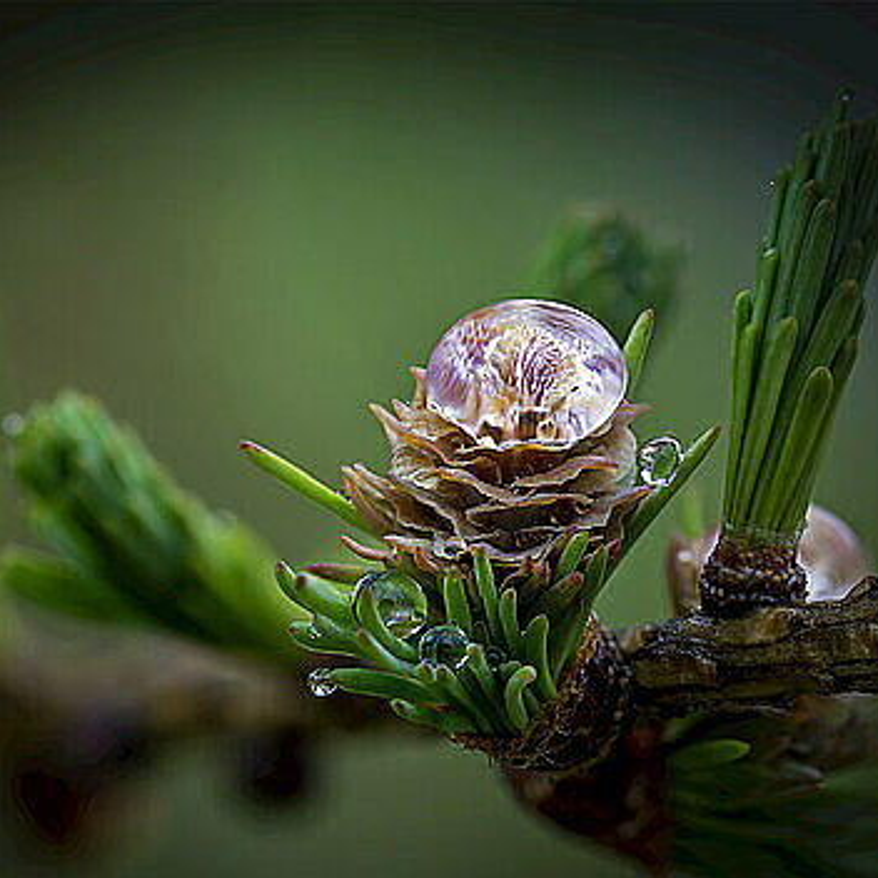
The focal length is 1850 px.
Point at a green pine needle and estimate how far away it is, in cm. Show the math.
Position in the image: (804, 318)
Endpoints: (754, 527), (844, 98)
Span in the image = √((844 − 754)² + (527 − 98)²) = 438 px
True span ≈ 1.4 cm
Depth = focal length × true span ÷ span in the image = 1850 × 1.4 ÷ 438 = 5.9 cm
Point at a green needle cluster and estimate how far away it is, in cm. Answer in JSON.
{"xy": [457, 617], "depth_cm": 5.7}
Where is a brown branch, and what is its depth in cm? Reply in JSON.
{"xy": [874, 644], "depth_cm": 5.6}
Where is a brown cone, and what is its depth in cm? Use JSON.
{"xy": [492, 490], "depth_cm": 5.8}
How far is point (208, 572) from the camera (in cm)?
7.7
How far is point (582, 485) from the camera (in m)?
0.059
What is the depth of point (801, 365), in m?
0.059
